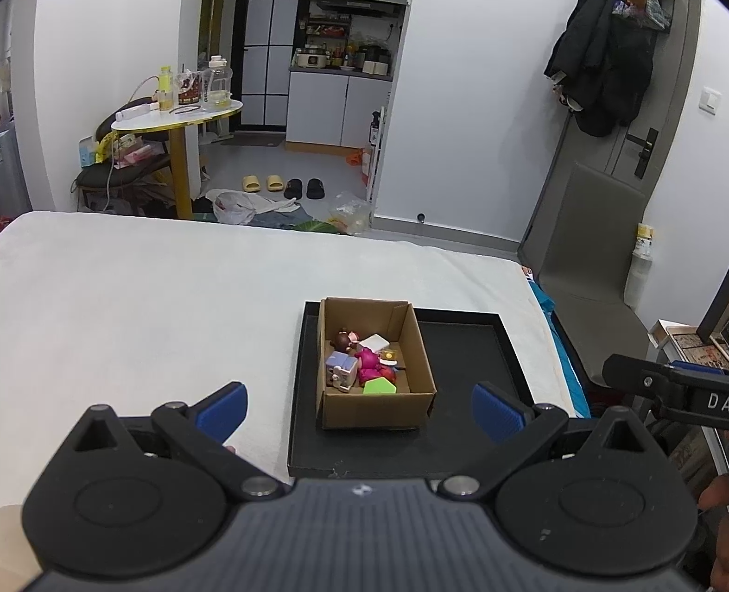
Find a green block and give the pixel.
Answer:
(379, 387)

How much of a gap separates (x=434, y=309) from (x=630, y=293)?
794 mm

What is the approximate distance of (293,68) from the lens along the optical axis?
6.974 ft

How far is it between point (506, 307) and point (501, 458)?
728mm

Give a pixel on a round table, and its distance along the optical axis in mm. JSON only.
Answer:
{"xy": [179, 119], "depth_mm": 916}

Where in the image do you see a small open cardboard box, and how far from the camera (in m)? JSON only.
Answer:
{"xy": [376, 364], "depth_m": 0.522}

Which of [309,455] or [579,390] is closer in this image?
[309,455]

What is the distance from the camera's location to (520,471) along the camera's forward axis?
0.061m

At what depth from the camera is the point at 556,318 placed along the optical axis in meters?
0.788

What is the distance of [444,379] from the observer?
1.846 feet

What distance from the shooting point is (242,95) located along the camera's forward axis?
263.7 cm

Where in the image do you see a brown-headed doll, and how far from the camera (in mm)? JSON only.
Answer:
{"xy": [345, 340], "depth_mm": 558}

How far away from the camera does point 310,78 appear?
7.188 feet

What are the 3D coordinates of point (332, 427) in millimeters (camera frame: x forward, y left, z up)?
(442, 42, -176)

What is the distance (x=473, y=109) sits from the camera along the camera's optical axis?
1370mm

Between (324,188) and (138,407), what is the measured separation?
186.5 cm

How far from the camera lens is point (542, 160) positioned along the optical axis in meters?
1.486

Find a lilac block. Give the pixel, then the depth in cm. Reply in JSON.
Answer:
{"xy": [341, 368], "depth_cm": 48.7}

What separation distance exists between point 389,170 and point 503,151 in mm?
573

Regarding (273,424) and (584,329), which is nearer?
(273,424)

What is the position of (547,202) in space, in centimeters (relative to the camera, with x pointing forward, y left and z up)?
(155.5, -93.2, 48.4)

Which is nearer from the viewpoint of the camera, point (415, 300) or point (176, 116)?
point (415, 300)

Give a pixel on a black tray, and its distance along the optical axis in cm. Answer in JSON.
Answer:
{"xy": [462, 364], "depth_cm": 59.2}
